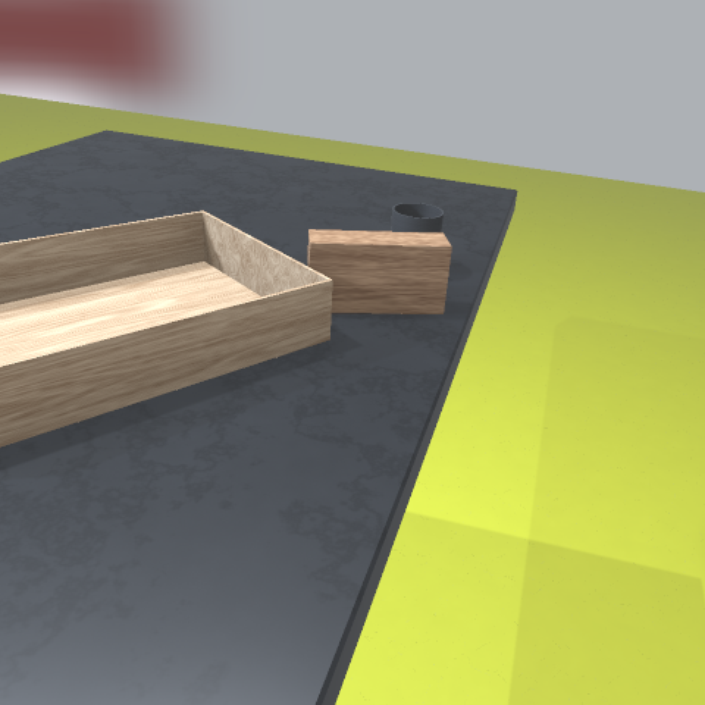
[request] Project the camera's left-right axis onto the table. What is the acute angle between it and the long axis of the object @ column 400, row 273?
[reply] Approx. 6 degrees.
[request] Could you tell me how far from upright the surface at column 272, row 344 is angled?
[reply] Approx. 0 degrees.
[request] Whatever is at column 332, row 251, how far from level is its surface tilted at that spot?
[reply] Approx. 89 degrees.
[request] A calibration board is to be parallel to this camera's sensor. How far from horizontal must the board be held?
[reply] Approx. 62 degrees.
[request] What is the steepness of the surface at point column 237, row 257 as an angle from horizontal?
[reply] Approx. 90 degrees.
